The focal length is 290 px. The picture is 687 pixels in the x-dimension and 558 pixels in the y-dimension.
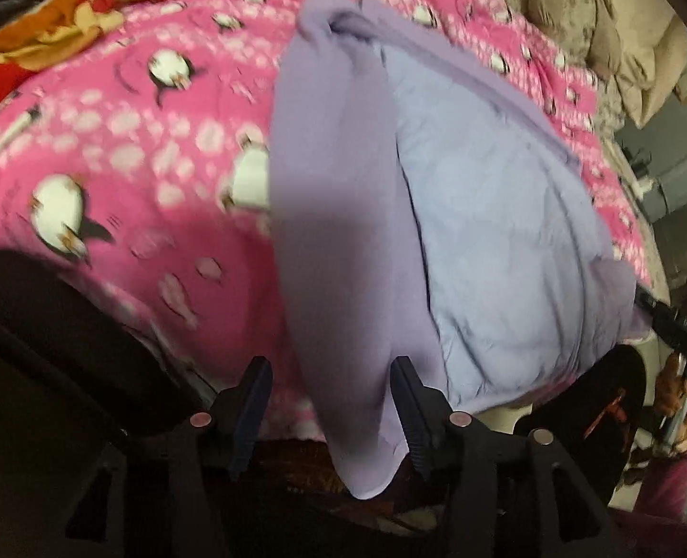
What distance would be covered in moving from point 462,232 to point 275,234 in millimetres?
107

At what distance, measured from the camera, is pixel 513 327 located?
160 mm

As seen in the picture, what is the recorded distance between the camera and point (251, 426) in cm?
7.8

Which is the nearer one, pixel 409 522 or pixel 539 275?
pixel 539 275

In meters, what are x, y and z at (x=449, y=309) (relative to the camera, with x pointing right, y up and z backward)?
(0.056, -0.016, -0.146)

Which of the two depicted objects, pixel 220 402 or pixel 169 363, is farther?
pixel 169 363

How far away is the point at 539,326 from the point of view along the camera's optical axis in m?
0.169

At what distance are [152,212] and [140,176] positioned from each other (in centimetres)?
2.5

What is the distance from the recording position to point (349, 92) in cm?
16.4

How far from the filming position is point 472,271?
15.6cm

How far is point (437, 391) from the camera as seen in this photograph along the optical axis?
0.296 ft

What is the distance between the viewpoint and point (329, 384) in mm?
117

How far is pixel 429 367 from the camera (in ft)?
0.450

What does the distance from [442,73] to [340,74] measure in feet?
0.444

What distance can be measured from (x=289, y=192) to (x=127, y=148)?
0.093 m

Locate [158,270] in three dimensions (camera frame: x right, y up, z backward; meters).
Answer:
(-0.072, 0.004, -0.098)
